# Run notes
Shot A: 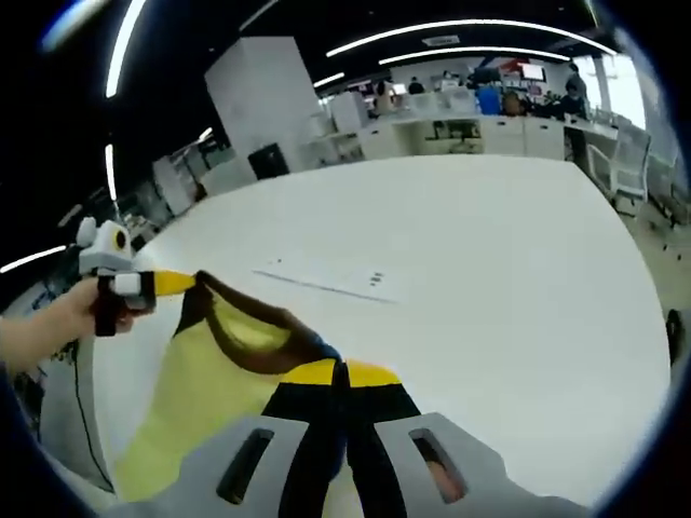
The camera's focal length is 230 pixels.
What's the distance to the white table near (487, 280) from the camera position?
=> Roughly 23.7 centimetres from the viewpoint.
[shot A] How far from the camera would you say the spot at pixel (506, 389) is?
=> About 13.7 centimetres from the camera.
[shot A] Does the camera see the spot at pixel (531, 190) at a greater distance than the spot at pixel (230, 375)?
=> Yep
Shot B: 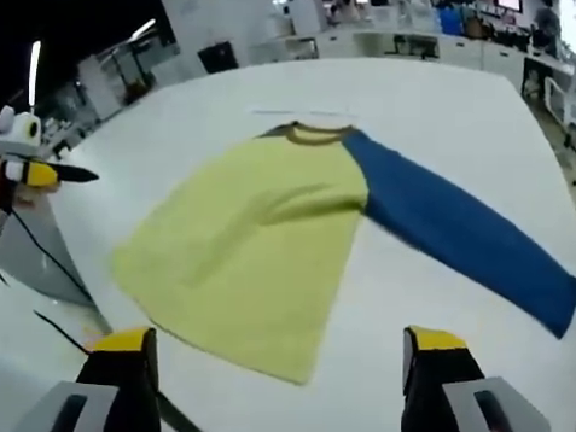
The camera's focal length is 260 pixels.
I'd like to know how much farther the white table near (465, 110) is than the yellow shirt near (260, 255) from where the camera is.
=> Something like 14.7 centimetres.
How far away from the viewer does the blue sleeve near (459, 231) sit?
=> The camera is 24.6 centimetres from the blue sleeve near (459, 231).
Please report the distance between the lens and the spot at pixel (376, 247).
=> Looks like 26.7 centimetres.
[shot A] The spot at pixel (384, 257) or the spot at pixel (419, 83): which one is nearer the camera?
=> The spot at pixel (384, 257), it seems.
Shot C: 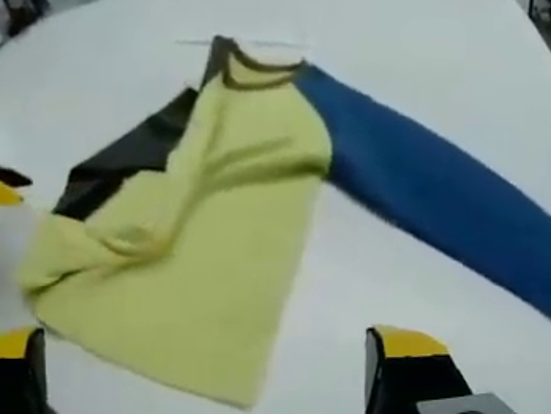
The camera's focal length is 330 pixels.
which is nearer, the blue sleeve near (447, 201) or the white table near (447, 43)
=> I'd say the blue sleeve.
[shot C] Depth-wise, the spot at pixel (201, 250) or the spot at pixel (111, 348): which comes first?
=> Looks like the spot at pixel (111, 348).
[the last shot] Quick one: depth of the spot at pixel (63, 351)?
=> The spot at pixel (63, 351) sits about 22.1 centimetres away.
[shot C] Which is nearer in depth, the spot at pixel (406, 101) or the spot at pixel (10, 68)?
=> Pretty sure it's the spot at pixel (406, 101).
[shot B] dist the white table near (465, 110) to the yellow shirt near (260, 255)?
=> Around 54.2 centimetres.
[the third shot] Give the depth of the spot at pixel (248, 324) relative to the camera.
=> It's 23.0 centimetres away.
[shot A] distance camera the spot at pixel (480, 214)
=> 34.5 centimetres or so.
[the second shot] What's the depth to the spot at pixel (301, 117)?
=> 55.2 centimetres or so.
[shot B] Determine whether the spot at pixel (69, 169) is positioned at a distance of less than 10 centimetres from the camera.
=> Nope
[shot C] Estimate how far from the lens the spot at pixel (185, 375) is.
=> 20.8 centimetres.
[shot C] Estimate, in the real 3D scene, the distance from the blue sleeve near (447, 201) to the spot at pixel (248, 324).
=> I get 19.5 centimetres.
